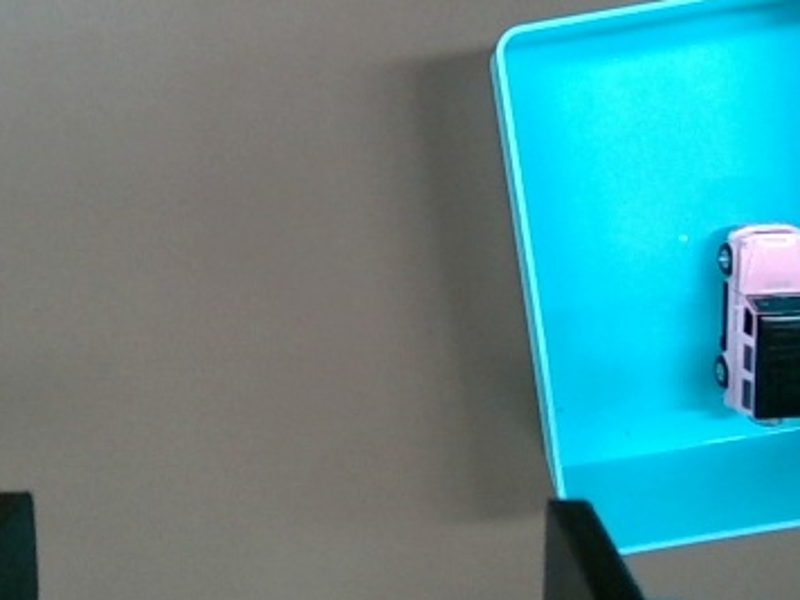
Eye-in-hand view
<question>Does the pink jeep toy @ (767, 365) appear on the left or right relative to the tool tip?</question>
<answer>right</answer>
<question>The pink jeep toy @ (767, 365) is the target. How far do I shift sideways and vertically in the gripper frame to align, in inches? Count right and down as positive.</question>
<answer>10.3, 3.2</answer>
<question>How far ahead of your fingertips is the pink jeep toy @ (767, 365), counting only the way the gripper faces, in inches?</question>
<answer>13.7</answer>
